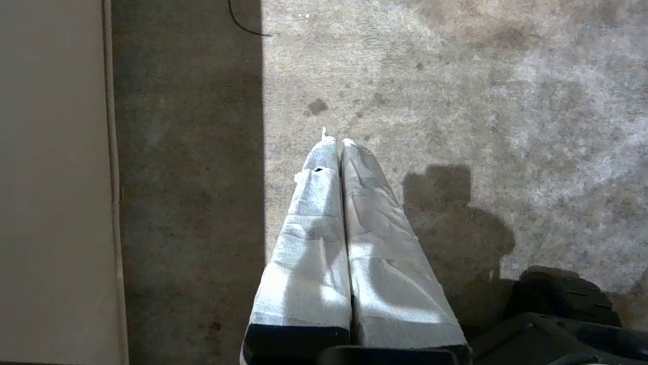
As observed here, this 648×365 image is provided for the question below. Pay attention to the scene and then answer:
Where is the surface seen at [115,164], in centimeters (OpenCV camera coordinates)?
(-18.2, -1.5, 34.4)

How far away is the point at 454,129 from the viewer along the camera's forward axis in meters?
0.538

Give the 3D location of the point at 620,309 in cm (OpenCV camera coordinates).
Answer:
(41.1, 17.7, 59.0)

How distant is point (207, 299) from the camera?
0.552 metres

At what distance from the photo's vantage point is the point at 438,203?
1.811 ft

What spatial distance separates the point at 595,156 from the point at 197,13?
54.9cm

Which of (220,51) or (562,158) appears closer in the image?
(220,51)

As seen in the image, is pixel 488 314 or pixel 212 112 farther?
pixel 488 314

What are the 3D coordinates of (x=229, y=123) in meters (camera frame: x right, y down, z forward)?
(-0.123, -0.076, 0.519)

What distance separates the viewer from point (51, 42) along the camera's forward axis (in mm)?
241

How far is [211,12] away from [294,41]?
11.0cm

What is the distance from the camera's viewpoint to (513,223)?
0.562 meters

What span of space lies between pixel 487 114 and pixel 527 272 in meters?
0.223

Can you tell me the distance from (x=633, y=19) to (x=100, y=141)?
0.635 metres

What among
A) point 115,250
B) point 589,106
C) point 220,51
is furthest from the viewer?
point 589,106

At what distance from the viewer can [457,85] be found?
530mm

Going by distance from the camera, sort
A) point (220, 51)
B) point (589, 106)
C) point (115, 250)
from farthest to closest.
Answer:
point (589, 106) → point (220, 51) → point (115, 250)

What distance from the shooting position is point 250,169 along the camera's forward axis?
0.529 m

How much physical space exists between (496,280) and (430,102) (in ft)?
0.854

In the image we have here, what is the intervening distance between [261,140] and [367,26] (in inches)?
7.79

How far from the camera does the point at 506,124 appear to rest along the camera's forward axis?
21.30 inches

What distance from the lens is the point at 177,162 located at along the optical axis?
0.521 m
